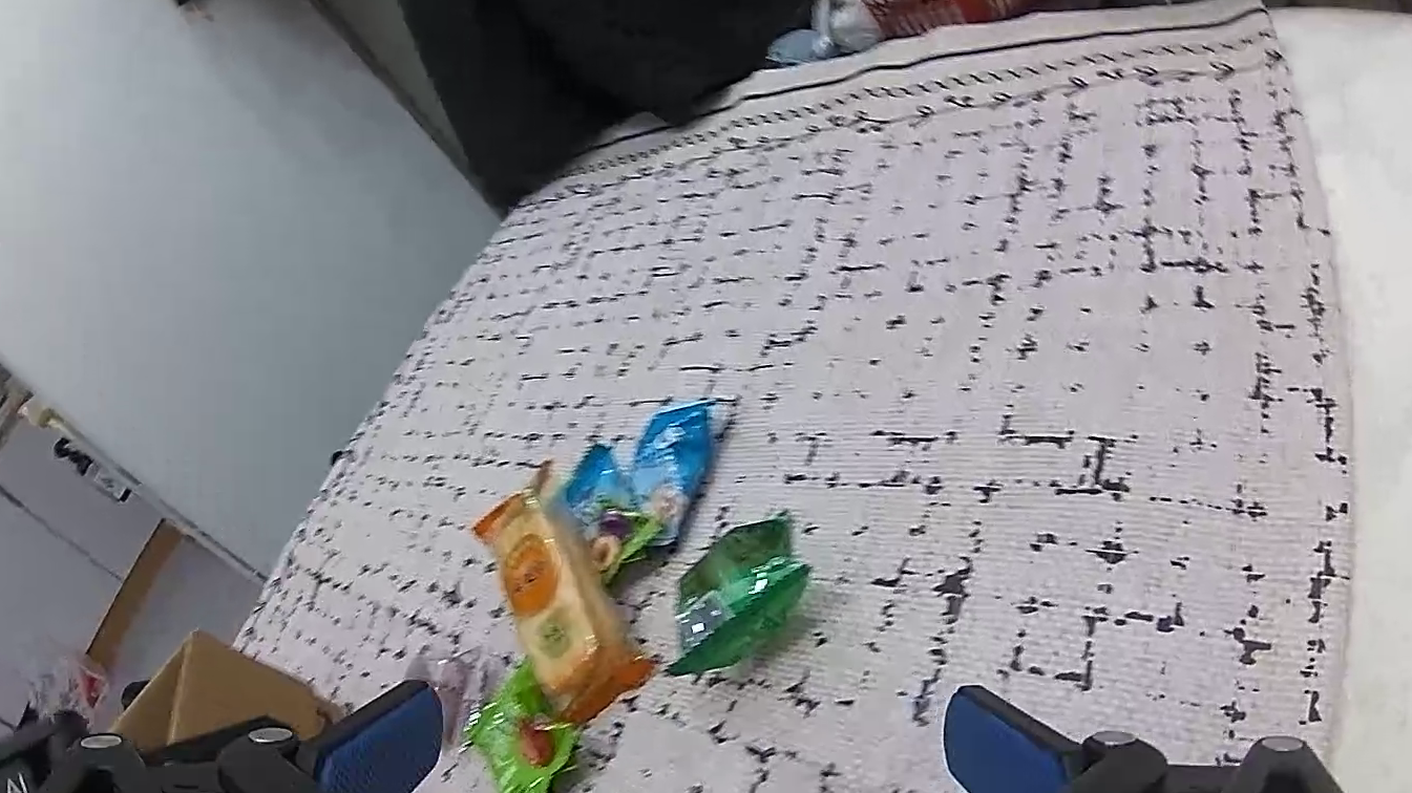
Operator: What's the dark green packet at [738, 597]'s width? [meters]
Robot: ~0.035 m.
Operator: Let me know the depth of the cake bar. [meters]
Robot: ~0.287 m.
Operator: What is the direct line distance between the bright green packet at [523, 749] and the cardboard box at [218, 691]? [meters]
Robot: ~0.159 m.
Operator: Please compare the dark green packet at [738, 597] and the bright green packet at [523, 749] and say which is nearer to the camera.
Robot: The dark green packet.
